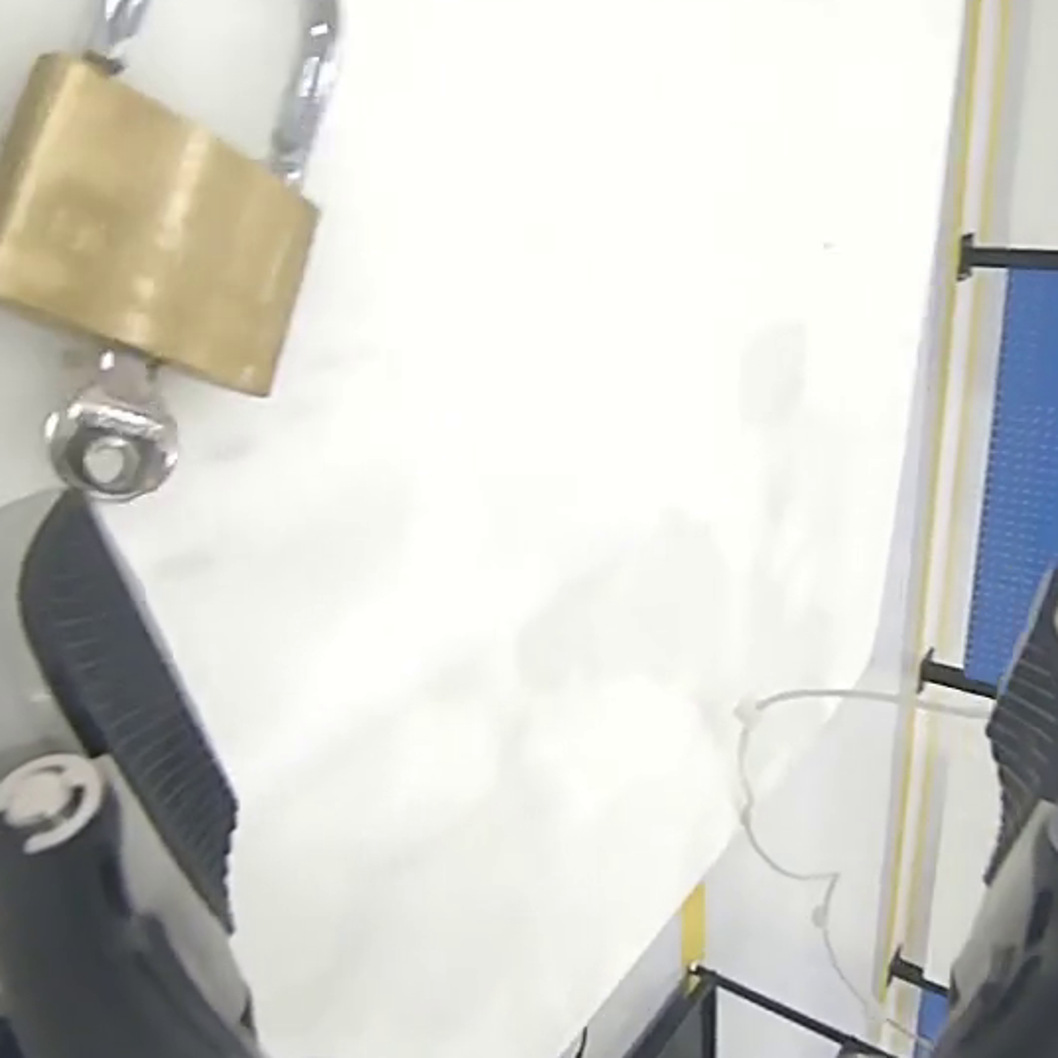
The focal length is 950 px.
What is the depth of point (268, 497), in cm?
17.6
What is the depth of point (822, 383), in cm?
41.1
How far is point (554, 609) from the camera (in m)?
0.27
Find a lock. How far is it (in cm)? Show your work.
Pixel: (121, 223)
Edge pixels: (9, 130), (315, 222)
Span in the image = sqrt((315 - 9)**2 + (222 - 130)**2) = 320 px
Physical span ~ 4.8 cm
Depth = focal length * physical span / span in the image = 950 * 4.8 / 320 = 14.2 cm
